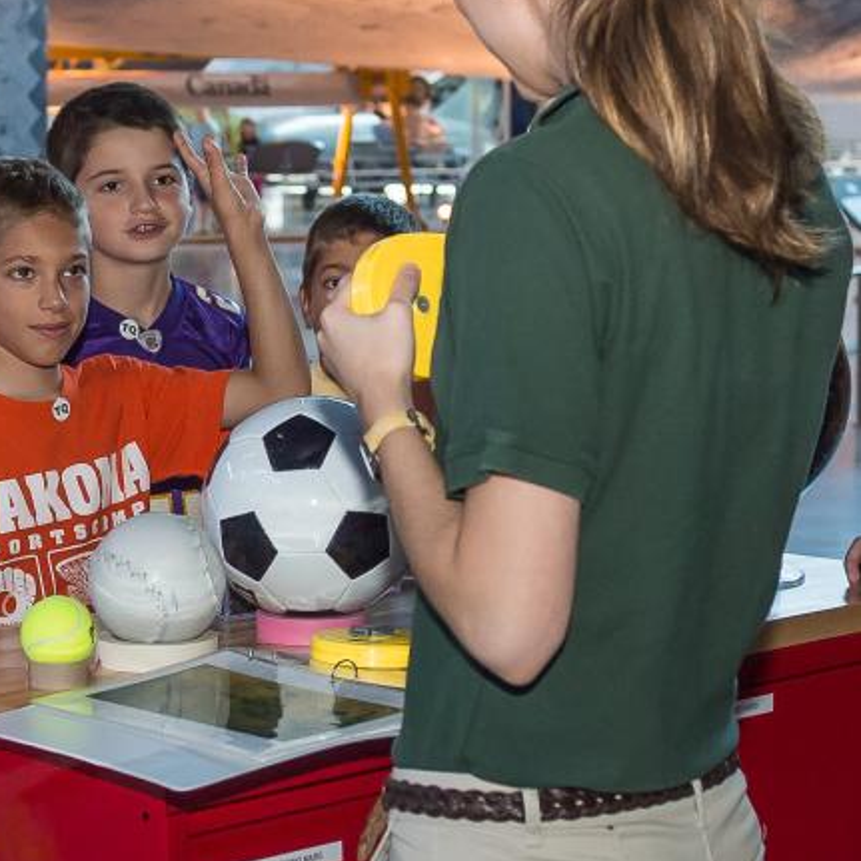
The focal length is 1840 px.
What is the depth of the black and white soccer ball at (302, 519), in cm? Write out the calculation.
Opposite edges: (309, 395), (308, 615)
Physical size ≈ 27.6 cm
Size in the image = sqrt((309 - 308)^2 + (615 - 395)^2) = 220 px
Depth = focal length * physical size / size in the image = 1840 * 27.6 / 220 = 230.8 cm
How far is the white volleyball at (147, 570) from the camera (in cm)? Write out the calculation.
Opposite edges: (85, 580), (225, 580)
Physical size ≈ 16.9 cm
Size in the image = 225 - 85 = 140 px
Depth = focal length * physical size / size in the image = 1840 * 16.9 / 140 = 222.1 cm
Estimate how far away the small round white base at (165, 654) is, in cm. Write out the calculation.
Opposite edges: (96, 652), (218, 649)
Physical size ≈ 14.7 cm
Size in the image = sqrt((218 - 96)^2 + (652 - 649)^2) = 122 px
Depth = focal length * physical size / size in the image = 1840 * 14.7 / 122 = 221.7 cm
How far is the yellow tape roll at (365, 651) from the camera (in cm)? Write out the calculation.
Opposite edges: (310, 644), (410, 651)
Physical size ≈ 11.7 cm
Size in the image = sqrt((410 - 310)^2 + (651 - 644)^2) = 100 px
Depth = focal length * physical size / size in the image = 1840 * 11.7 / 100 = 215.3 cm
